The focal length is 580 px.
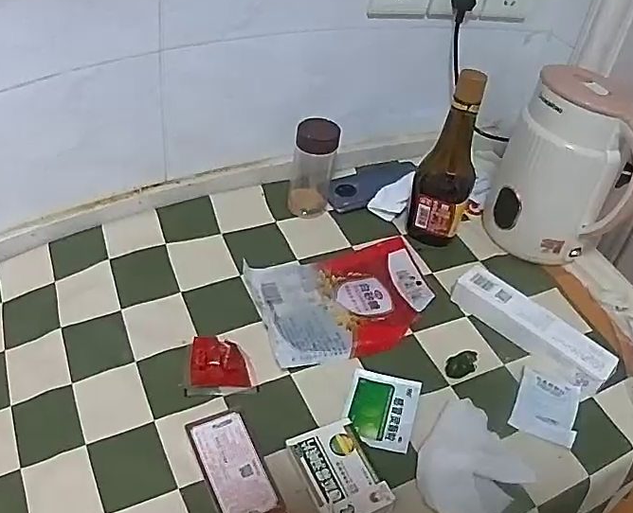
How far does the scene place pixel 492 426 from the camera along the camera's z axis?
0.548m

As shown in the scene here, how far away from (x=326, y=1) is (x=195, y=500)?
577mm

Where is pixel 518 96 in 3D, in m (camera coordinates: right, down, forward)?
(0.328, -0.283, 0.926)

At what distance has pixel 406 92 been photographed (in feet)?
2.726

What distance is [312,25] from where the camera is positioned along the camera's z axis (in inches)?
27.41

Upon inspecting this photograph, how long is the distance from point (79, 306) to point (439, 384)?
417 millimetres

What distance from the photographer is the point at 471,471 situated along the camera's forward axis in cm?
50.5

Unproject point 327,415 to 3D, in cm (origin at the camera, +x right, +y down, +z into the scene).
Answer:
(0.9, 15.4, 55.6)

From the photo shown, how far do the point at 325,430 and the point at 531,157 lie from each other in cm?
41.3

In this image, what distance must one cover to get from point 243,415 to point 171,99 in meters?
0.385

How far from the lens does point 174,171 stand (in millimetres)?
753

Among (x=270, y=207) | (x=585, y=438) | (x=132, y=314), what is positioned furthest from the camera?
(x=270, y=207)

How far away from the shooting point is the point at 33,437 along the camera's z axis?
515 millimetres

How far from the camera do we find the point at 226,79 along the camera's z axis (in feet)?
2.291

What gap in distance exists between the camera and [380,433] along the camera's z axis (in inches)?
21.30

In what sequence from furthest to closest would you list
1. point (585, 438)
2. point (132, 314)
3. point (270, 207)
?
1. point (270, 207)
2. point (132, 314)
3. point (585, 438)

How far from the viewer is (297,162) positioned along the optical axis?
2.433 feet

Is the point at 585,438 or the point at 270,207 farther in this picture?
the point at 270,207

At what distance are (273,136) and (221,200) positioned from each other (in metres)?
0.110

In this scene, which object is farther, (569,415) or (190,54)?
(190,54)

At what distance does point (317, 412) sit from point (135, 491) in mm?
195

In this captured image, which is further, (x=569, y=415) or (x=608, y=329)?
(x=608, y=329)

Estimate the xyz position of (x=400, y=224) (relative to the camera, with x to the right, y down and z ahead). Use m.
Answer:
(0.112, -0.043, 0.785)
